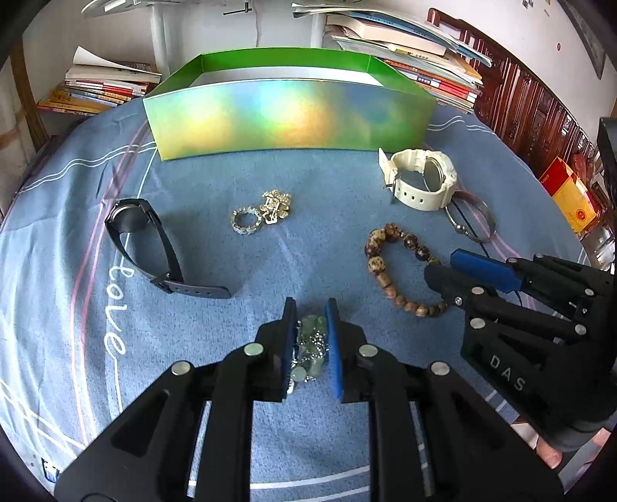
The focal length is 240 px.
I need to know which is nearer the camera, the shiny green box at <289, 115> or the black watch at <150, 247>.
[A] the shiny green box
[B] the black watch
B

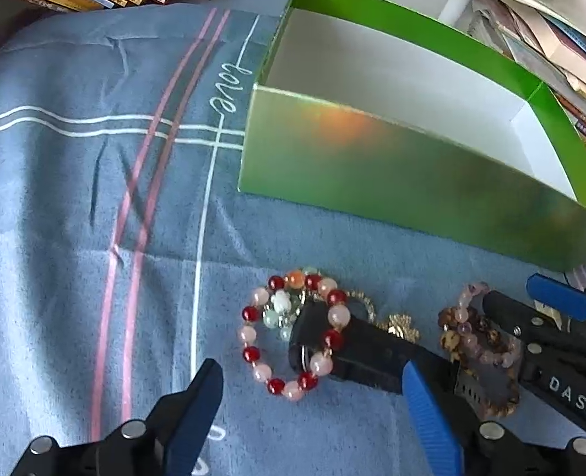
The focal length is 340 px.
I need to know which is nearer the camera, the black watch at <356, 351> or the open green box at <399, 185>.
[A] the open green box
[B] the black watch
B

